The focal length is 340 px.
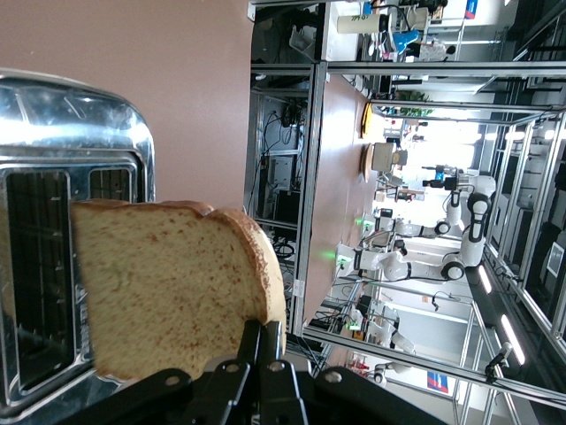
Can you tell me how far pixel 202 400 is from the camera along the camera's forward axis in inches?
3.66

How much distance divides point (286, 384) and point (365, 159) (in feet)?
7.984

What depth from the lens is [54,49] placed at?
0.363 metres

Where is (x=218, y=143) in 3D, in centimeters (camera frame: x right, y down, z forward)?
(-13.3, -14.0, 68.5)

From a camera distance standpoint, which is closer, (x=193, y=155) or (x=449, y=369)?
(x=193, y=155)

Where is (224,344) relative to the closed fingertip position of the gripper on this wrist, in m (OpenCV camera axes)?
(-0.019, 0.005, 0.004)

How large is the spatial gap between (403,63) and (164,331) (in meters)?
1.321

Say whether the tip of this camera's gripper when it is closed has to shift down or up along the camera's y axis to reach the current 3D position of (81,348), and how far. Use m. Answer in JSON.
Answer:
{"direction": "down", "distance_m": 0.037}

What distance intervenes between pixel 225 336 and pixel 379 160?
103.08 inches

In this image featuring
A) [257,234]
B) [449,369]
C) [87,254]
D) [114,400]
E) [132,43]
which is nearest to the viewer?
[114,400]

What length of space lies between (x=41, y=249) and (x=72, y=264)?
2.1 centimetres

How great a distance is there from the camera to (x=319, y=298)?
1787 mm

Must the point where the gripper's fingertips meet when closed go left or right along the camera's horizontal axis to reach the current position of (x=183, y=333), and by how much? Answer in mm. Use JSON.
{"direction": "left", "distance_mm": 42}

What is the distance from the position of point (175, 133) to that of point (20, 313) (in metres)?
0.400

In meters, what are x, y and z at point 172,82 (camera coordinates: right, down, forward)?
(-0.178, -0.207, 0.538)

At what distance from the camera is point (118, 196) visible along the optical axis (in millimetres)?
262

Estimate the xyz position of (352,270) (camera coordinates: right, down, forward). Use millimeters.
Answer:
(399, 336, 2037)

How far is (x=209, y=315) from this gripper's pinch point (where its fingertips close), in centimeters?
2.9

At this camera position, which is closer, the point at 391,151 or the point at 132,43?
the point at 132,43

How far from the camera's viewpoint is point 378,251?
2.039 metres

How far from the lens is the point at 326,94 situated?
136.9 cm

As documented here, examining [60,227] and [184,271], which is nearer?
[184,271]

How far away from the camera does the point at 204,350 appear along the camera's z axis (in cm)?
17.4

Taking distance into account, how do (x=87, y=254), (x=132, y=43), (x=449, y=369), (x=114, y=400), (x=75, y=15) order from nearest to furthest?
(x=114, y=400), (x=87, y=254), (x=75, y=15), (x=132, y=43), (x=449, y=369)

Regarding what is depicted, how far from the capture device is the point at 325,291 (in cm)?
187.5

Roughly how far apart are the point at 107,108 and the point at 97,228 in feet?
0.312

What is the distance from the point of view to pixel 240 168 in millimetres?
781
